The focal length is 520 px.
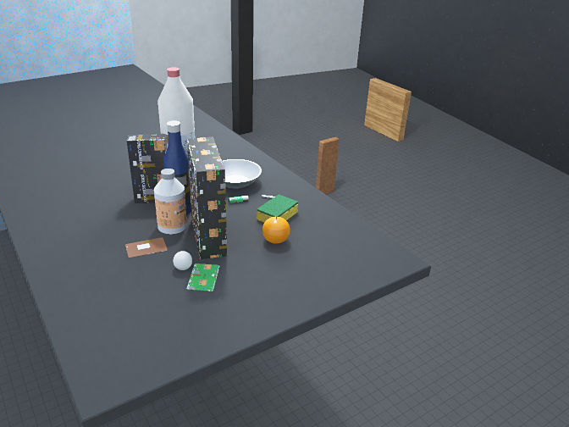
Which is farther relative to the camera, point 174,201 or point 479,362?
point 479,362

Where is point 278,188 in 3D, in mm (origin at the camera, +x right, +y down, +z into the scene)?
(-15, -67, 1411)

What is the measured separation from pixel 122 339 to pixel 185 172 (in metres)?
0.448

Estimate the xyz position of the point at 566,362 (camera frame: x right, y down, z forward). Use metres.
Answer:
(0.958, 0.505, 1.845)

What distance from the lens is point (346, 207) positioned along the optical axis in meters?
2.674

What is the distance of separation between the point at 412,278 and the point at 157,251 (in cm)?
55.3

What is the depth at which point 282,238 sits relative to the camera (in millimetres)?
1164

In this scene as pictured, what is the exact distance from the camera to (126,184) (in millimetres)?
1400

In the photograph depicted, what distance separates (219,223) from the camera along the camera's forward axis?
3.577 ft

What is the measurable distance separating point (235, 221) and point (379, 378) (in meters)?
0.827

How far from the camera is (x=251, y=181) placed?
1377 mm

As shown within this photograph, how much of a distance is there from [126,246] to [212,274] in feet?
0.734

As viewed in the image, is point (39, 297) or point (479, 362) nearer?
point (39, 297)

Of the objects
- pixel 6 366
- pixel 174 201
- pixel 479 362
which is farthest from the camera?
pixel 479 362

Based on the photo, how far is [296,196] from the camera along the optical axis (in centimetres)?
137.5

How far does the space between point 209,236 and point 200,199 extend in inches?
3.71

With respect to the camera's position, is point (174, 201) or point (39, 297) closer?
point (39, 297)

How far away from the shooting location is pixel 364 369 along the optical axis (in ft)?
5.797

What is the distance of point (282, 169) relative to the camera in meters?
1.507

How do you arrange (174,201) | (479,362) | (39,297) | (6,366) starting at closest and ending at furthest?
(39,297)
(174,201)
(6,366)
(479,362)

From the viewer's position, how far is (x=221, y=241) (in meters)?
1.115

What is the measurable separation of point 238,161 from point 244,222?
26.9 centimetres

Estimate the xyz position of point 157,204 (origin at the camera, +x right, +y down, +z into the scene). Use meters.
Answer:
(-0.288, -0.020, 1.173)
